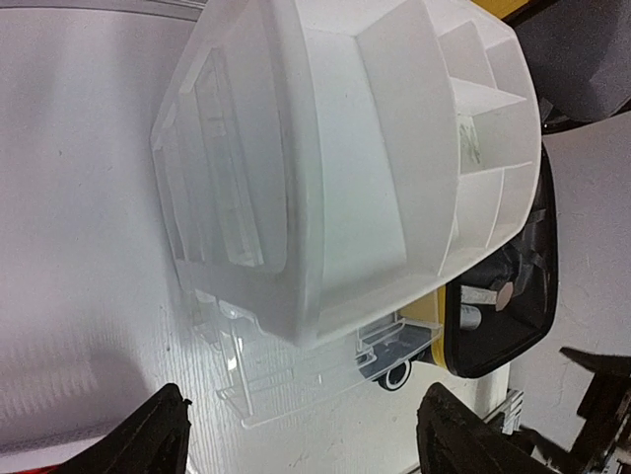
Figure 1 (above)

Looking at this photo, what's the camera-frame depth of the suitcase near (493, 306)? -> 581 millimeters
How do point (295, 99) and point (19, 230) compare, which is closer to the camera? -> point (295, 99)
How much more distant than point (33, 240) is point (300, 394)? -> 142 millimeters
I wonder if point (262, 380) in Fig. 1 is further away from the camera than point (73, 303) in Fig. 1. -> yes
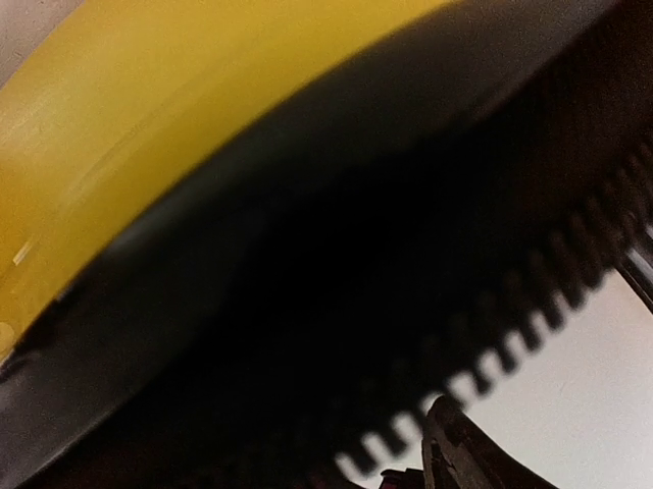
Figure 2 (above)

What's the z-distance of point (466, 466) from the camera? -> 61 millimeters
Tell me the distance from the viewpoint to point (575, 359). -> 402 millimeters
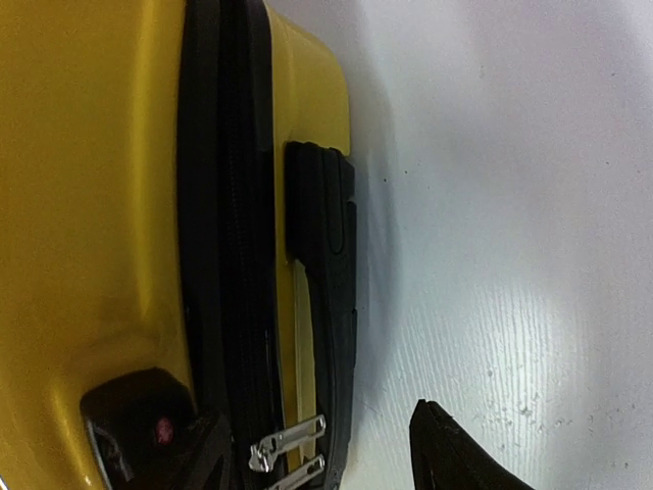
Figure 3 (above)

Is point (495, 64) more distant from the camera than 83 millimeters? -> yes
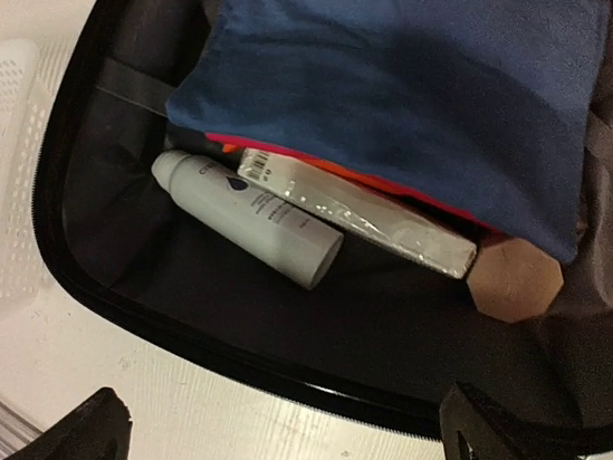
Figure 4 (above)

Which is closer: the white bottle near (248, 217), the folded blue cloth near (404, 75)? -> the folded blue cloth
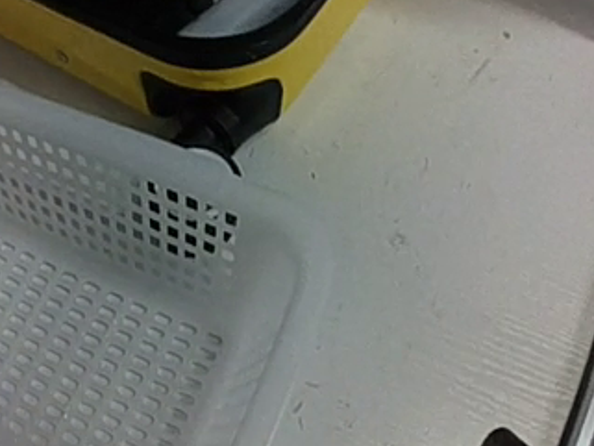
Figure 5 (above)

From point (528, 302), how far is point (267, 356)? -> 200 millimeters
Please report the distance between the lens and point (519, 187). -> 418 millimeters
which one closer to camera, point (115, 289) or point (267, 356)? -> point (267, 356)
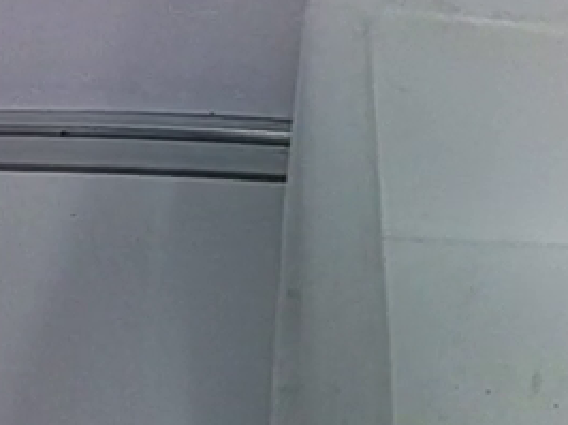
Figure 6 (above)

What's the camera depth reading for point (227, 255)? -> 374 millimeters
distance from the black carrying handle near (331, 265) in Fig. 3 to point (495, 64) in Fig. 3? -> 145 millimeters
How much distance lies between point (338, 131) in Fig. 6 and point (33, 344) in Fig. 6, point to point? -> 295 millimeters
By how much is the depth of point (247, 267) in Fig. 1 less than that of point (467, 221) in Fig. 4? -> 83 millimeters
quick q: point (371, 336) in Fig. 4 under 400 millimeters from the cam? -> yes
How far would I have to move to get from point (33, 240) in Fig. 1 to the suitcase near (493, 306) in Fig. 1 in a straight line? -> 719 millimeters
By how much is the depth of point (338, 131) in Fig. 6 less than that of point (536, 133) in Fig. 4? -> 116 millimeters
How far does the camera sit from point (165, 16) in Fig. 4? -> 236 millimeters
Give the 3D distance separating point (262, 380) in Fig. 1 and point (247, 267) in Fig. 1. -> 258 millimeters
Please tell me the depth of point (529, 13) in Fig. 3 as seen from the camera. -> 144 millimeters
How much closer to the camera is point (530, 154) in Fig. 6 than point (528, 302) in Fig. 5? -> 256 millimeters
